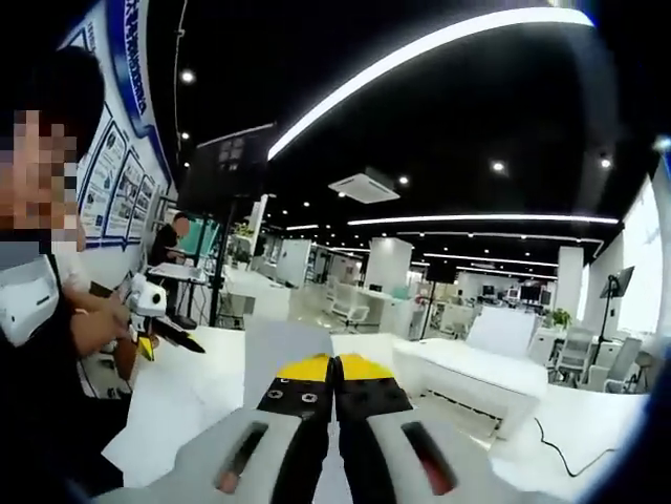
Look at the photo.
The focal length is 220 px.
Not the pixel distance, the real one: how far is the spot at pixel (330, 252) from the spot at pixel (426, 219)? (in feet)

approximately 7.9 ft

Say the depth of the spot at pixel (330, 252). (in feet)

approximately 18.0 ft

Can you tell if the spot at pixel (426, 219) is closer to the camera than the spot at pixel (303, 98)?

no

Depth ordering question: the spot at pixel (474, 159) in front of the spot at pixel (268, 223) relative to the camera?

yes

